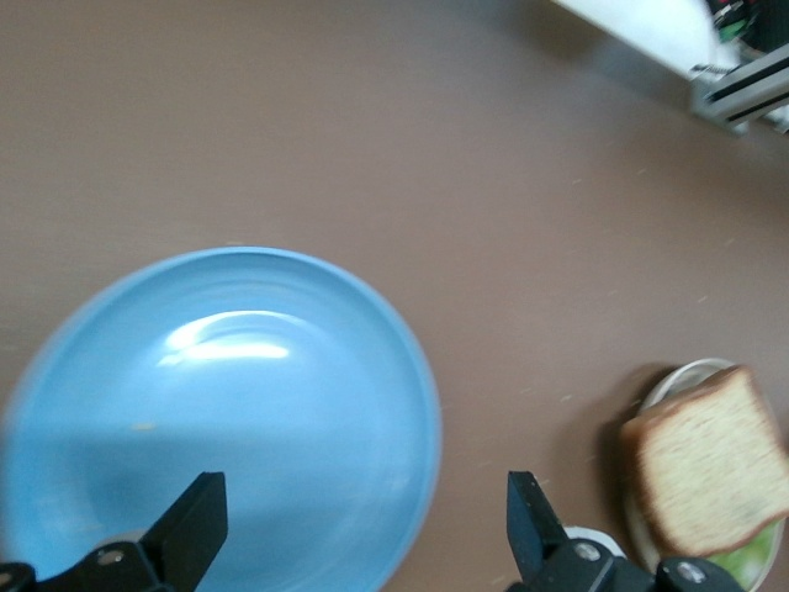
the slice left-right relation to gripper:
right
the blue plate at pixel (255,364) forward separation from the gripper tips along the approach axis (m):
0.09
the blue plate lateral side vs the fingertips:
left
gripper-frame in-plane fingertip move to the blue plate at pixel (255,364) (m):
left: 0.07 / up: 0.02
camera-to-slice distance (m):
0.35
